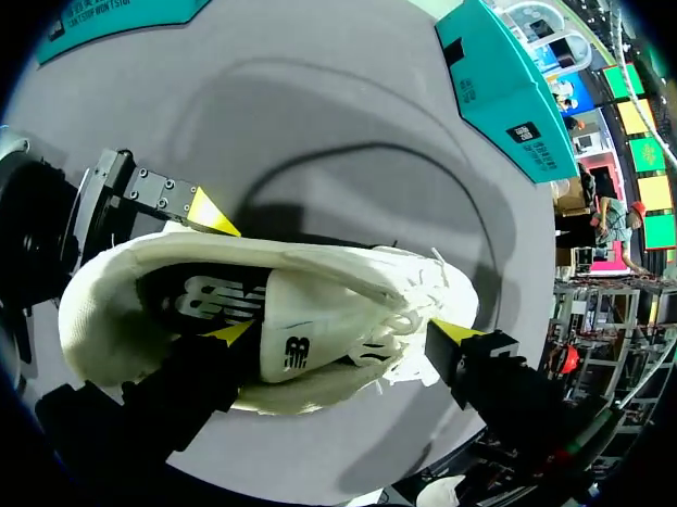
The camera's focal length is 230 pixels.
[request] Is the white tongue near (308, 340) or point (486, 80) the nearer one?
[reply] white tongue near (308, 340)
